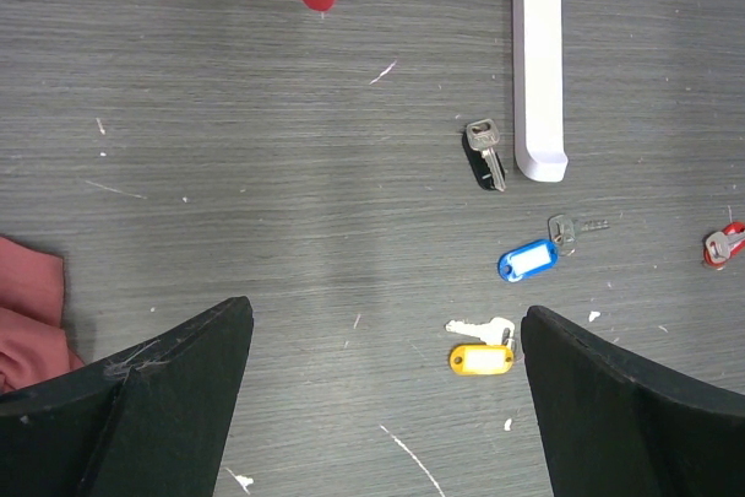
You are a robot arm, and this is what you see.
After the wrist spins the camera 180 degrees about its viewing axis, where does the red-tagged key located at (x=723, y=244) appear, right or left? -> Left
Compared with the yellow-tagged key located at (x=469, y=358), does the blue-tagged key located at (x=534, y=257) have more room between it and the photo's bottom edge? -> Yes
If you packed items into a bag while scanning the picture left to right, would the blue-tagged key located at (x=534, y=257) go in after the red-tagged key located at (x=723, y=244)? -> No
Suppose the photo fades out column by column, beginning on the left. Is the blue-tagged key located at (x=534, y=257) gone before the middle of the picture? -> No
